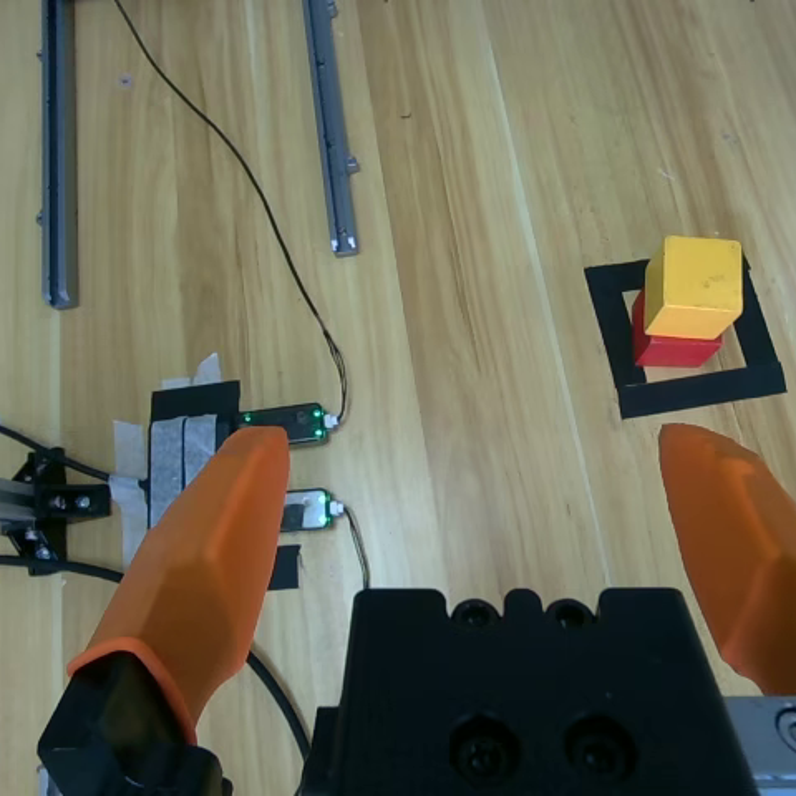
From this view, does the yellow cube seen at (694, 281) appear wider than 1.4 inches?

yes

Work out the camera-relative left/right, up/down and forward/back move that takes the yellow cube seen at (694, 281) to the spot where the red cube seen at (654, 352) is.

left: 0.2 inches, then down: 1.2 inches, then forward: 2.0 inches

